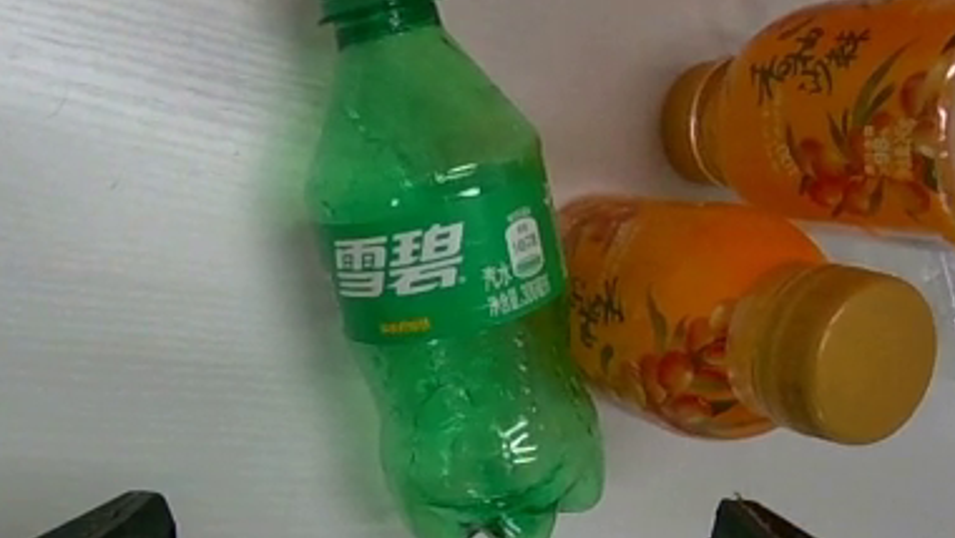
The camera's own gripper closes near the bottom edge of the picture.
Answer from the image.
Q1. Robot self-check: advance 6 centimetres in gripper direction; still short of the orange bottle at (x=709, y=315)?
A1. Yes.

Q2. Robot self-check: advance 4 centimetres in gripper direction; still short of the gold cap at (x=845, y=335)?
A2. Yes.

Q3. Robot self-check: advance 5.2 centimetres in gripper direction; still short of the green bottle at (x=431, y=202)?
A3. Yes.

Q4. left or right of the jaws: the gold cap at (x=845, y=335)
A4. right

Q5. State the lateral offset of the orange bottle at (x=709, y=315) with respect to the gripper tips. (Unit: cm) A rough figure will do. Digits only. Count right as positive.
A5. +6

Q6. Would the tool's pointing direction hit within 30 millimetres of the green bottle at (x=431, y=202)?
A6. Yes.

